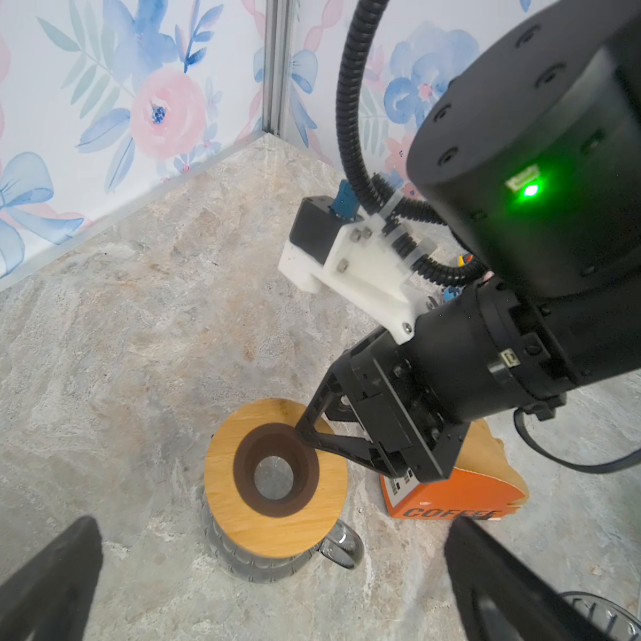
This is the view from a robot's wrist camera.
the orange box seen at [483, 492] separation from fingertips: 260 mm
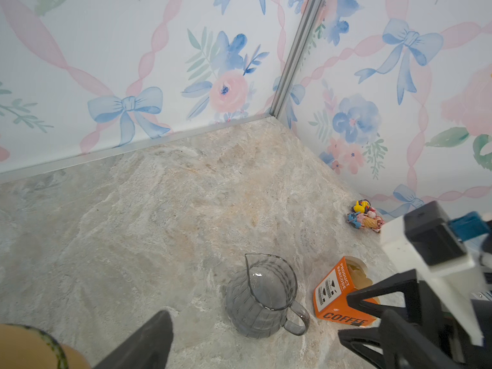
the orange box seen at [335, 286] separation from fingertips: 304 mm
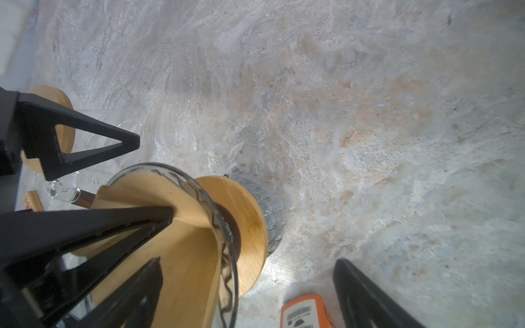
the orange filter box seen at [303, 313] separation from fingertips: 162 mm
